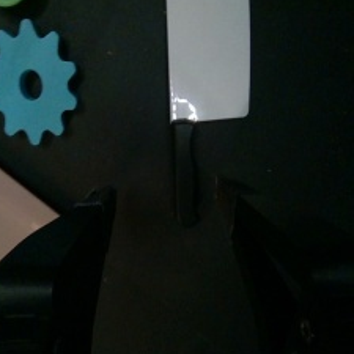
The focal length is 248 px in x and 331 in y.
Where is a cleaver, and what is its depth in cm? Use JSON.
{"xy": [208, 41], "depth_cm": 16.6}
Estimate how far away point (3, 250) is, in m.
0.18
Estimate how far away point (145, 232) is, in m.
0.18
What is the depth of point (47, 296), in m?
0.07
